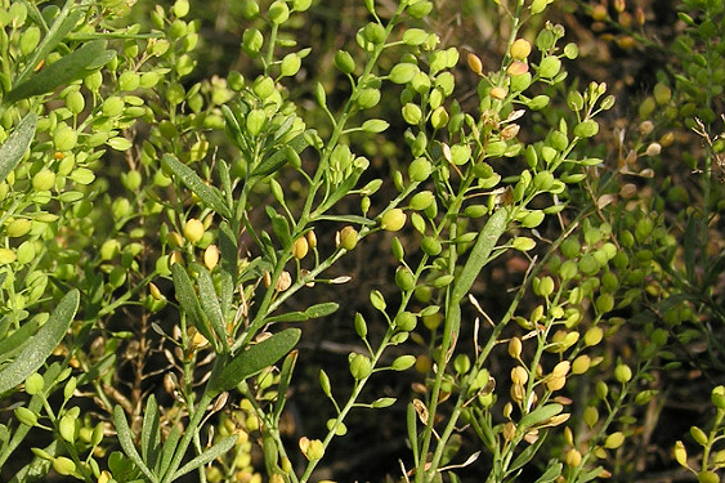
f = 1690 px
how far away is the narrow lanceolate leaf located at (473, 272) from point (21, 347)
Use mm. No need to be exact. Digits only.
=> 71
Give the depth of the narrow lanceolate leaf located at (473, 272) relative to the camera. Use mm. No need to be exact. Digits only.
=> 263
What's the camera depth reading for point (456, 156) in mm? No need to be exact. Digits only.
=> 264
Work out how far point (508, 101) is from the camera's viewpoint. Use mm. No need to be exact. Digits only.
=> 269
So how far away from us is point (21, 347) in this picture in mm? No need to be exact. Digits only.
=> 256
